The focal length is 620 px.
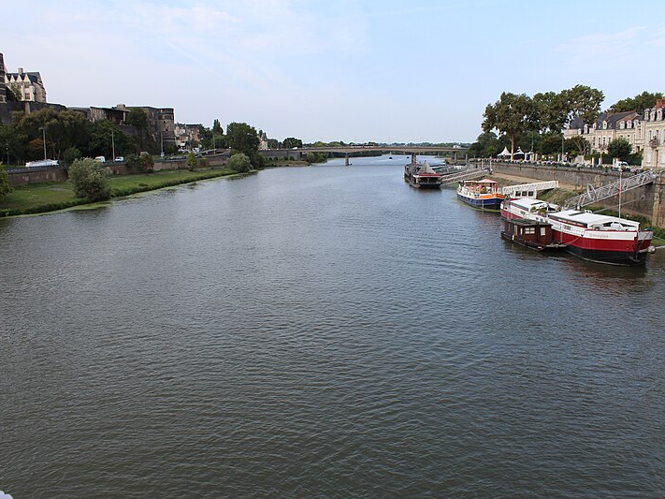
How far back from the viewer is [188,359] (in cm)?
1990

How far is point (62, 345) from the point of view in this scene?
2124 cm

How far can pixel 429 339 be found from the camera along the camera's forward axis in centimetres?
2156

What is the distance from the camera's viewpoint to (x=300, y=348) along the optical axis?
816 inches

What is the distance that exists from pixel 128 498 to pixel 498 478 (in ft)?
26.1

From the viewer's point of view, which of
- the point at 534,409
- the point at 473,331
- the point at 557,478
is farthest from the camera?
the point at 473,331

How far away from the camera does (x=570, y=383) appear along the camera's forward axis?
18186mm

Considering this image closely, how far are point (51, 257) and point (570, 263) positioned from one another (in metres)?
28.9

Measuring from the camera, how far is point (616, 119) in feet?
261

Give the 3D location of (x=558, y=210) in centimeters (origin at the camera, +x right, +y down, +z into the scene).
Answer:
(1601, -278, 4449)

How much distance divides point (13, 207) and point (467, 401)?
50.7 meters

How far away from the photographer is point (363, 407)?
1669 centimetres

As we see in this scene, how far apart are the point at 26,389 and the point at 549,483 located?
1424cm

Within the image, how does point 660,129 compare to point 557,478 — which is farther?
point 660,129

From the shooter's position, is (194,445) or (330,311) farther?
(330,311)

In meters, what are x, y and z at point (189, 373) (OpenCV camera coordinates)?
(-4.36, 3.76, 18.88)

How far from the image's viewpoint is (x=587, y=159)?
7512 centimetres

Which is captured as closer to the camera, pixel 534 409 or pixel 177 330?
pixel 534 409

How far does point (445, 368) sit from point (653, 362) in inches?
256

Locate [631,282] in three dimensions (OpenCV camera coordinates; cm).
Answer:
(1394, 153, 2936)

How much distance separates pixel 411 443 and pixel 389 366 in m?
4.35

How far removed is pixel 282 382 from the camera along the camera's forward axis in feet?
59.8

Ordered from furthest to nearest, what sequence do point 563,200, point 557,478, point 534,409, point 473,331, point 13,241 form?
point 563,200 > point 13,241 > point 473,331 > point 534,409 > point 557,478
